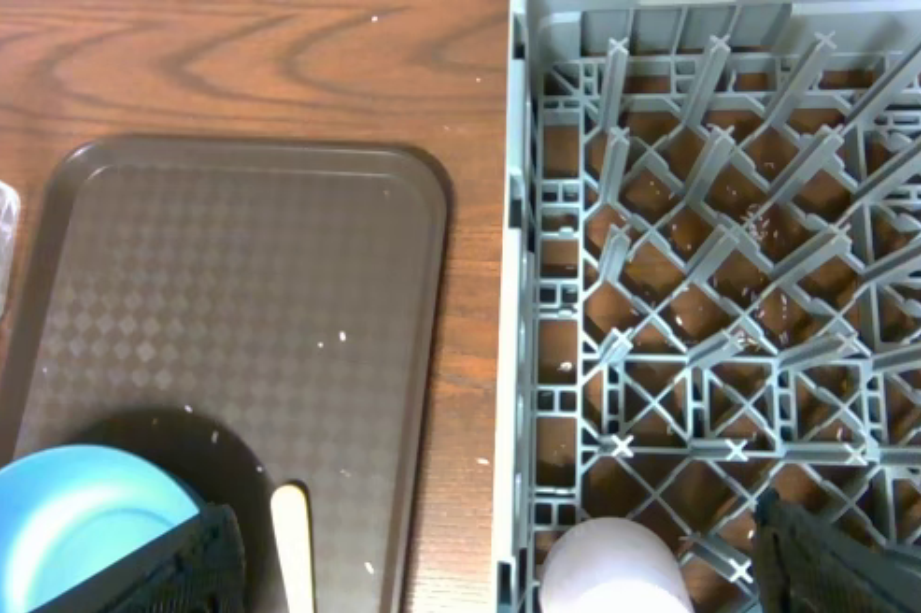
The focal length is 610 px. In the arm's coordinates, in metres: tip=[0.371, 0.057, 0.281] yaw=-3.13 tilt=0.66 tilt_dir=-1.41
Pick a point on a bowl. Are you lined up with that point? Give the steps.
Bowl: pixel (77, 503)
Spot straight below the gripper: (539, 493)
Offset right in the image ≈ -0.299 m
Offset up in the image ≈ -0.010 m
Image right, in the arm's axes = (cos(yaw), sin(yaw)) = (cos(-3.13), sin(-3.13)) = (-1.000, -0.012)
Image up, in the arm's axes = (-sin(yaw), cos(yaw)) = (0.012, -1.000)
Move = offset right × image right + offset up × image up = -0.299 × (-1.000, -0.012) + (-0.010) × (0.012, -1.000) = (0.299, 0.014) m
Goal = tip + move = (0.371, 0.057) + (0.299, 0.014) = (0.670, 0.071) m
Length of the move = √(0.299² + 0.014²) = 0.299 m
Lined up (within 0.02 m)? 0.299 ≥ 0.02, so no
